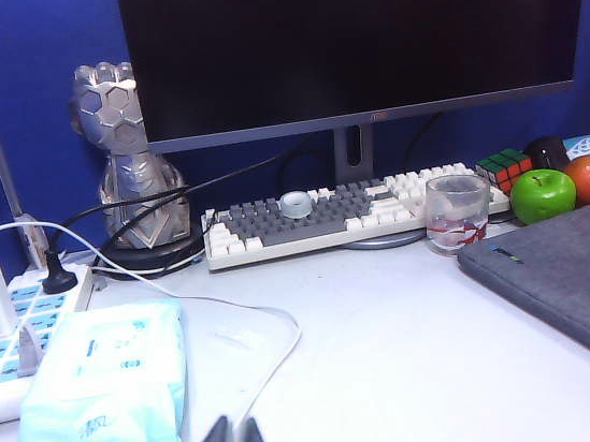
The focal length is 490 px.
The distance from the camera to the gray bag at (565, 271) is fifty-three centimetres.
From where the picture was taken, the pale blue wipes pack at (104, 382) is about thirty-eight centimetres away.
Judging by eye, the point at (170, 187) is sixty-nine centimetres from the camera.
The range from the camera to the point at (347, 118) is sixty-seven centimetres.
The camera sees the point at (382, 14) at a depth of sixty-three centimetres.
Ranking the point at (83, 308) and the point at (426, 80) by depth, the farther comes out as the point at (426, 80).
Depth comparison of the point at (542, 437) and the point at (262, 270): the farther is the point at (262, 270).
The pale blue wipes pack at (104, 382) and the point at (426, 80) are fifty-five centimetres apart.
